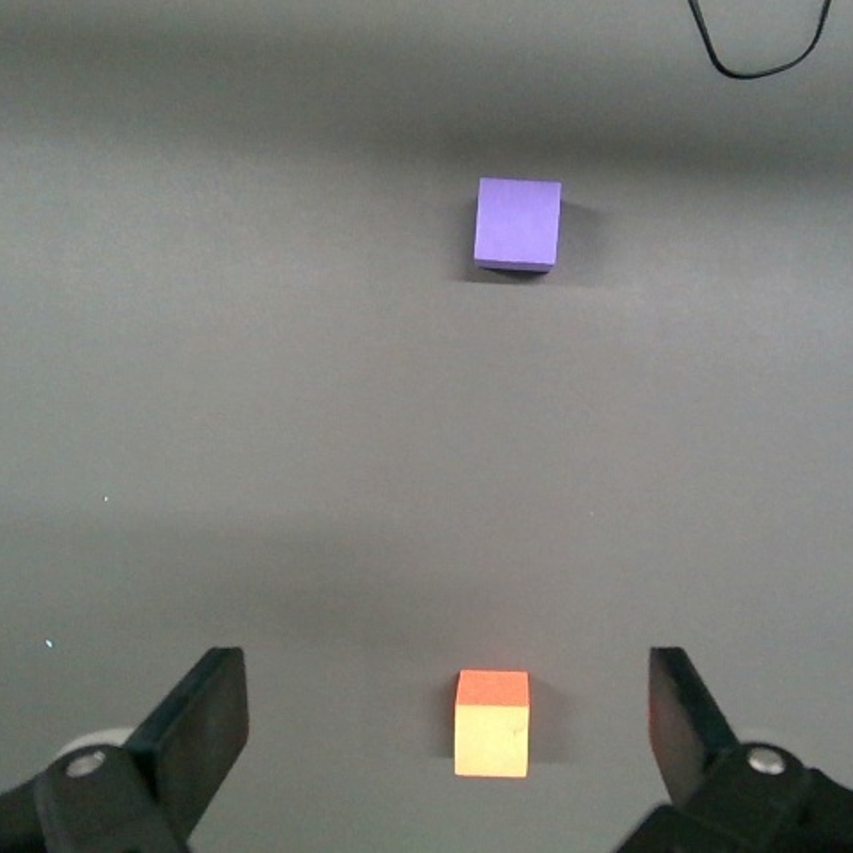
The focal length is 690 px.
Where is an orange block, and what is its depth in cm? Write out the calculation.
Pixel: (493, 702)
Edges: (492, 670), (492, 775)
Apparent size = 775 - 670 = 105 px
Physical size ≈ 8.4 cm
Depth = focal length * physical size / apparent size = 690 * 8.4 / 105 = 55.2 cm
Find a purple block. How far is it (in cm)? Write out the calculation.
Pixel: (519, 212)
Edges: (514, 268), (520, 179)
Apparent size = sqrt((520 - 514)^2 + (268 - 179)^2) = 89 px
Physical size ≈ 6.5 cm
Depth = focal length * physical size / apparent size = 690 * 6.5 / 89 = 50.4 cm
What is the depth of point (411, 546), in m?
0.607
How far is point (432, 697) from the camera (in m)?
0.623
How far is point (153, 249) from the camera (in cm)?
58.5
